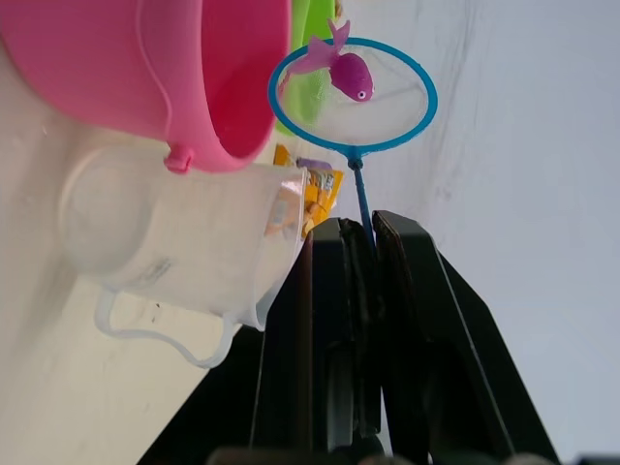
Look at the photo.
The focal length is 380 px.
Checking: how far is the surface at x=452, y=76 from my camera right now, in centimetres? It's roughly 70.0 centimetres from the lens.
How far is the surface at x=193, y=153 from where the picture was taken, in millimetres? Approximately 144 millimetres.
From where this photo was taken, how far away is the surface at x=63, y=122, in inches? Somewhere near 6.9 inches.
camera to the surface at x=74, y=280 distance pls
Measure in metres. 0.204 metres.
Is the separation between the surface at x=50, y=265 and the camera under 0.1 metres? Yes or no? no
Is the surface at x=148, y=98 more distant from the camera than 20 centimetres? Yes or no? no
